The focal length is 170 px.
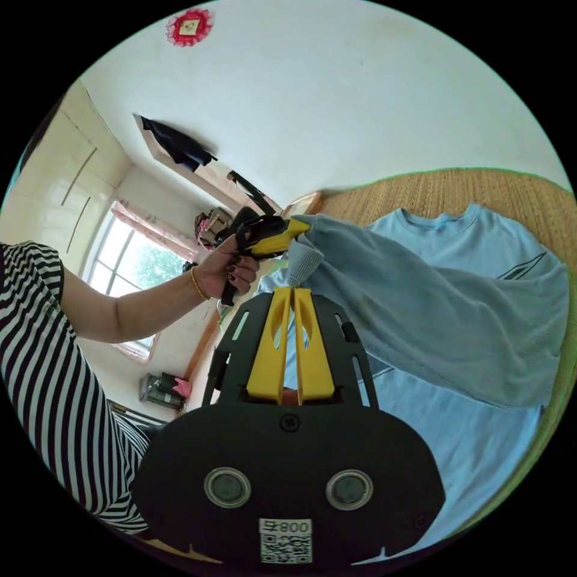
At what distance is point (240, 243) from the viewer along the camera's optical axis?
22.9 cm

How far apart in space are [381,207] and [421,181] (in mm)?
142

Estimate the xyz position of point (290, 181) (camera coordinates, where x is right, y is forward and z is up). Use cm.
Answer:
(-0.6, 74.8, 57.4)

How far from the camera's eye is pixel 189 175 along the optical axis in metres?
1.363

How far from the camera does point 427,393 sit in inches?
6.32

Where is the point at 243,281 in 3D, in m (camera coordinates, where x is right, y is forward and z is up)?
(-0.075, 0.255, 0.020)

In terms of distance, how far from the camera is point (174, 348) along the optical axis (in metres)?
2.546

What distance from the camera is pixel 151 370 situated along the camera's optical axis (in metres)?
2.426

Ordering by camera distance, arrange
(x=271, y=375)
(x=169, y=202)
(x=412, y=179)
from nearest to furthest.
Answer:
(x=271, y=375) < (x=412, y=179) < (x=169, y=202)

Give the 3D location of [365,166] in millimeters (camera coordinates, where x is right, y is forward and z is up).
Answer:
(249, 439, 430)

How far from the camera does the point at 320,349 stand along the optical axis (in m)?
0.075

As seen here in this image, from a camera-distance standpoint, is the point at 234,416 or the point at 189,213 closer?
the point at 234,416

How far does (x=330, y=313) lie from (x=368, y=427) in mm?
62

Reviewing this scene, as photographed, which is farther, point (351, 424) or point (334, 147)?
point (334, 147)

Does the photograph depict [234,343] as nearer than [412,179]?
Yes

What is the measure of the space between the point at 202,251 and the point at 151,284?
48.28 inches

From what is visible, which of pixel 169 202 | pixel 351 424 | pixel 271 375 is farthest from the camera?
pixel 169 202

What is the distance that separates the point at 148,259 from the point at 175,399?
255.9 cm

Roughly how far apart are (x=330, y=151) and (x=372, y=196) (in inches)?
8.95

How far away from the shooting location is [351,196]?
1.824 feet

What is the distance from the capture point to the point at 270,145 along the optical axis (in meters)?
0.564

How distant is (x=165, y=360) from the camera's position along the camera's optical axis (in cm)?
251.4

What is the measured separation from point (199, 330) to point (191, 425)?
10.274 feet
